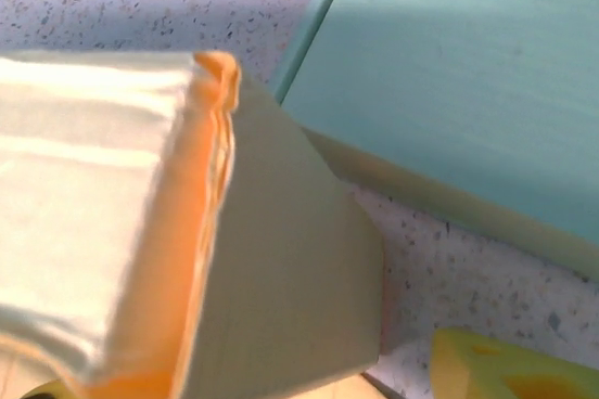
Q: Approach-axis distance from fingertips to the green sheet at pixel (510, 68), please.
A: about 3.1 cm
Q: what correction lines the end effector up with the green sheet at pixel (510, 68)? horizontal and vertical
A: right by 4.0 cm; up by 5.5 cm
